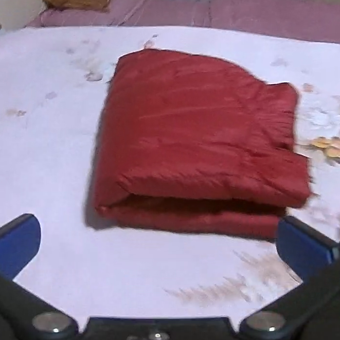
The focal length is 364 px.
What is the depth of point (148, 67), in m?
0.522
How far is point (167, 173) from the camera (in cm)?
33.2
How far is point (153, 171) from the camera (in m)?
0.333
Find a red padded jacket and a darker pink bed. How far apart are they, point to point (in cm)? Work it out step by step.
Red padded jacket: pixel (197, 143), depth ≈ 36.6 cm
Darker pink bed: pixel (217, 13), depth ≈ 178.9 cm
Difference across the image ≈ 67.8 cm
Depth difference = 178.9 − 36.6 = 142.3 cm
Total distance = √(difference across the image² + depth difference²) = √(67.8² + 142.3²) = 157.6 cm
